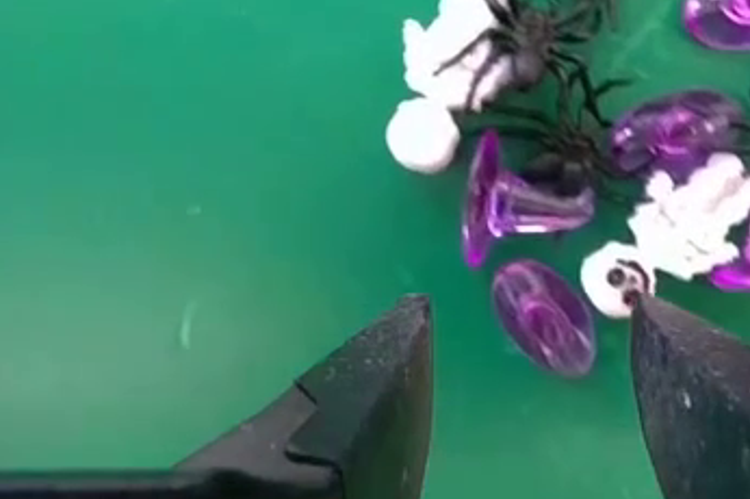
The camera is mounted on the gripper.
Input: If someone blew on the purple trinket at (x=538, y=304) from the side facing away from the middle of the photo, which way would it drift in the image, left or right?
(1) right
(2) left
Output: 2
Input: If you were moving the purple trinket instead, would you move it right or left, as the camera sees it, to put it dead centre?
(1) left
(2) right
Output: 1
